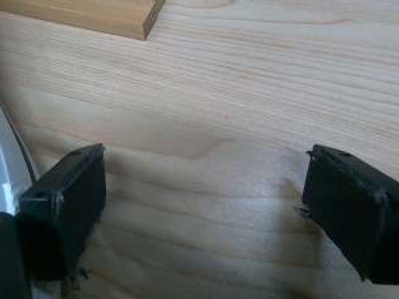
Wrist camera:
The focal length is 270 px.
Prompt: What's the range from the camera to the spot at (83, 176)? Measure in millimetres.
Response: The depth is 72 mm.

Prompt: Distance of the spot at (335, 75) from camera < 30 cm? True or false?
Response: true

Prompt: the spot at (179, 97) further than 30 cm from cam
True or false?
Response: false

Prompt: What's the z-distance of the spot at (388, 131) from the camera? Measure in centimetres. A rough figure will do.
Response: Estimated at 13 cm.

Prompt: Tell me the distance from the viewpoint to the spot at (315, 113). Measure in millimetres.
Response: 128 mm from the camera.

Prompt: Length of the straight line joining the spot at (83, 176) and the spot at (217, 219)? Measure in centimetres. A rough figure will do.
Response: It comes to 5 cm.

